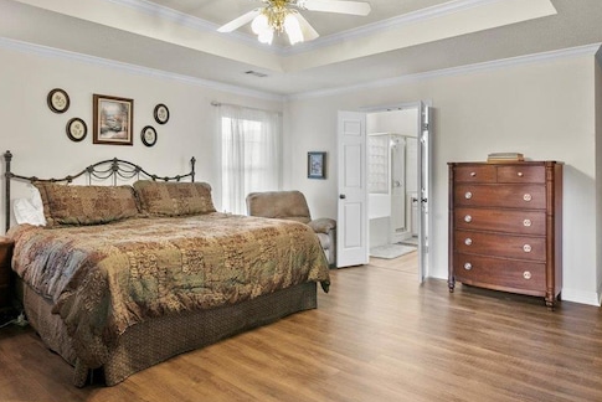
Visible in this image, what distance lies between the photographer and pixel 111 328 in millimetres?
2532

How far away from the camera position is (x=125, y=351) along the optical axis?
8.92 feet

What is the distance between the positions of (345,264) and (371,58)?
2715 mm

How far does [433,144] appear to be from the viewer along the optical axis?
5.08 metres

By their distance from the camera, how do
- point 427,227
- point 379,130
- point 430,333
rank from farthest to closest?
1. point 379,130
2. point 427,227
3. point 430,333

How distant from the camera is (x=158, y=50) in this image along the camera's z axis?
13.9 feet

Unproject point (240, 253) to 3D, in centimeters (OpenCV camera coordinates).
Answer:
(-46, 40, 330)

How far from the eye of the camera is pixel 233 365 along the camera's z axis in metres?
2.86

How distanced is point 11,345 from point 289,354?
6.66 ft

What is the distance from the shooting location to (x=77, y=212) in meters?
3.83

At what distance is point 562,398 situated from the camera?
2.36m

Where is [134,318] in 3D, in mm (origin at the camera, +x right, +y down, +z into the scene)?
(-1012, 713, 2664)

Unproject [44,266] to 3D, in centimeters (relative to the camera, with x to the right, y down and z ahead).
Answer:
(-178, 45, 303)

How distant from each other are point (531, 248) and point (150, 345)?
3.37m

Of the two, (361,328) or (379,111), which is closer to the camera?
(361,328)

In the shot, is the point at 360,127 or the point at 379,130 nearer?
the point at 360,127

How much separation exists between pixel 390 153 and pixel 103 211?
17.4 ft

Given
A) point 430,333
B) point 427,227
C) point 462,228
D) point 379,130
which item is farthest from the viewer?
point 379,130

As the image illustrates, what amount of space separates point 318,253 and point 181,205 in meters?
1.66

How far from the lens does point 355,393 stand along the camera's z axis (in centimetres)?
247

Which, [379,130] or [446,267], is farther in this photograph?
[379,130]

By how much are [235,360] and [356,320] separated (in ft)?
3.90

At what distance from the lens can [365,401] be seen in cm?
239
